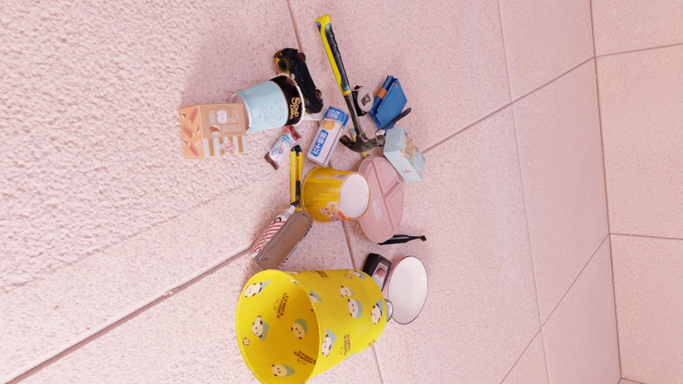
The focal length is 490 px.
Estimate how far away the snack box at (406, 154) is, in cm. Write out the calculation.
Edges: (387, 130), (422, 180)
True span: about 16.6 cm
Apparent span = sqrt((422 - 387)^2 + (180 - 130)^2) = 61 px
Distance = focal length * true span / apparent span = 490 * 16.6 / 61 = 133.3 cm
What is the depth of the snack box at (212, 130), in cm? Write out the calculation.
Edges: (180, 130), (246, 130)
True span: about 12.1 cm
Apparent span = 246 - 180 = 66 px
Distance = focal length * true span / apparent span = 490 * 12.1 / 66 = 89.8 cm
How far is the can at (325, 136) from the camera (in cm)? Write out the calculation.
Edges: (339, 109), (315, 162)
True span: about 13.4 cm
Apparent span = sqrt((339 - 315)^2 + (162 - 109)^2) = 58 px
Distance = focal length * true span / apparent span = 490 * 13.4 / 58 = 113.2 cm
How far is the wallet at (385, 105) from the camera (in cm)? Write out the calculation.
Edges: (400, 84), (375, 124)
True span: about 12.5 cm
Apparent span = sqrt((400 - 375)^2 + (124 - 84)^2) = 47 px
Distance = focal length * true span / apparent span = 490 * 12.5 / 47 = 130.3 cm
